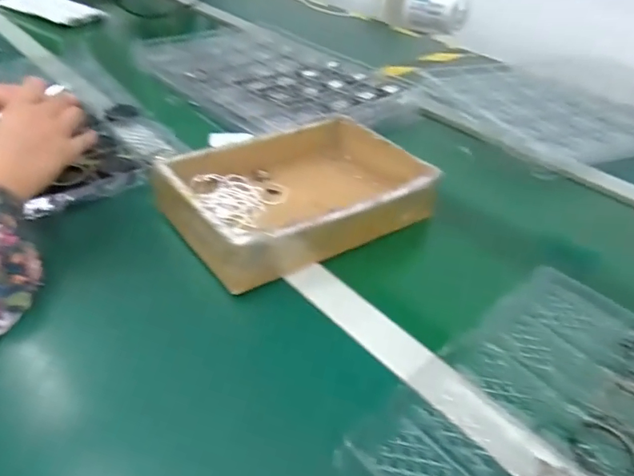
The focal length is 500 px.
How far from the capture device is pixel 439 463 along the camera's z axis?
1.138 feet

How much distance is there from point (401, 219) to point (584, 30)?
4.138 ft

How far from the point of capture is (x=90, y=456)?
45.3cm

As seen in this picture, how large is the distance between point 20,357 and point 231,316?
21.7 centimetres

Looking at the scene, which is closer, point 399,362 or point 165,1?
point 399,362

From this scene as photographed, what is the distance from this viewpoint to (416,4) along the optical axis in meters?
1.380

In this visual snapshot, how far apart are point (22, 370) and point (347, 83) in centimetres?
64.0

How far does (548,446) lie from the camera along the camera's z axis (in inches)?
14.25

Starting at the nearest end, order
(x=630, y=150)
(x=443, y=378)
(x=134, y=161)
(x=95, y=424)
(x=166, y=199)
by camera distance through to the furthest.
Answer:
(x=443, y=378) → (x=95, y=424) → (x=166, y=199) → (x=134, y=161) → (x=630, y=150)

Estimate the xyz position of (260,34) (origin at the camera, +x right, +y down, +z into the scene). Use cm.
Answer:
(-12.4, -44.4, 107.5)

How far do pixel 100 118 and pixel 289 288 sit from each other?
1.436 ft

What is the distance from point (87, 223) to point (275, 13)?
1009 mm

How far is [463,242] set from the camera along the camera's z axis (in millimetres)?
792

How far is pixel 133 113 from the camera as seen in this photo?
0.746 m

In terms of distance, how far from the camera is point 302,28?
53.39 inches

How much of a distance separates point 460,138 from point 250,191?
0.397 meters

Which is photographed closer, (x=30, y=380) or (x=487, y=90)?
(x=30, y=380)

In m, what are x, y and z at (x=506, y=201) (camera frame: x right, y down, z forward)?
(0.291, -0.056, 0.782)

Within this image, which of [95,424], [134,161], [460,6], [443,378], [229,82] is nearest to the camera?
[443,378]

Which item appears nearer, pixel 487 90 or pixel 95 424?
pixel 95 424

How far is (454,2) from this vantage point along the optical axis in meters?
1.343

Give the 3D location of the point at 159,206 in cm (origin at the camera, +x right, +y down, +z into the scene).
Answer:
(-17.1, -3.4, 52.9)

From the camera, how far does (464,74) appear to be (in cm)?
91.2
